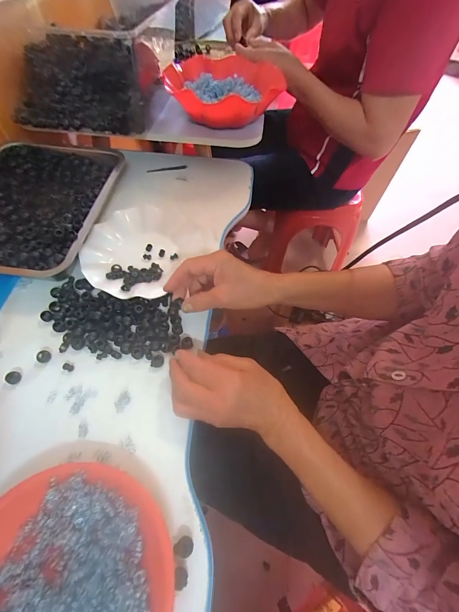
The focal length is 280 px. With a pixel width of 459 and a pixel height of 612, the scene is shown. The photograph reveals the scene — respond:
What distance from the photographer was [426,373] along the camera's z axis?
0.28 m

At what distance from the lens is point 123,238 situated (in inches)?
18.48

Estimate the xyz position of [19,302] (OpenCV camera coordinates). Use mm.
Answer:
(-303, -5, 403)

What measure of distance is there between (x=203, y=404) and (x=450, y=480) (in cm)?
21.4

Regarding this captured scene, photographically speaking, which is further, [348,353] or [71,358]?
[348,353]

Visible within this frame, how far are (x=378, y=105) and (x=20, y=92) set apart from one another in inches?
26.17

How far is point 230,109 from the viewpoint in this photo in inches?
18.93

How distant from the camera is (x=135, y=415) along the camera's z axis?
329mm

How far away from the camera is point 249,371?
0.31 m

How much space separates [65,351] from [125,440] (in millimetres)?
144

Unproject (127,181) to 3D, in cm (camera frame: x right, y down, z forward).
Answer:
(-20.5, -24.9, 56.0)

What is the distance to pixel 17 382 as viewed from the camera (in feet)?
1.12

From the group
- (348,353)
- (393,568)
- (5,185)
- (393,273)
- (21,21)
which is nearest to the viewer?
(393,568)

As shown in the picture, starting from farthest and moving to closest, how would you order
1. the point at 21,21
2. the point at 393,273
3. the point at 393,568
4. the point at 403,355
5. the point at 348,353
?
the point at 21,21 → the point at 348,353 → the point at 393,273 → the point at 403,355 → the point at 393,568

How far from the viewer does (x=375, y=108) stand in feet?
1.76

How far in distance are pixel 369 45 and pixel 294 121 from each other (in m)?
0.28

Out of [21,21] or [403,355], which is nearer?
[403,355]

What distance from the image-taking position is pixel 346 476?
0.28 m

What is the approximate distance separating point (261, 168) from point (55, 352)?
2.295ft

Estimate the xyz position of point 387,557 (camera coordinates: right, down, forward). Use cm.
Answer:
(13.8, 22.0, 24.5)

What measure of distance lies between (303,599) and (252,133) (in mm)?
1060

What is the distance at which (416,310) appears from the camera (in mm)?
358

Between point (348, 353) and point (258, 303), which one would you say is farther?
point (348, 353)
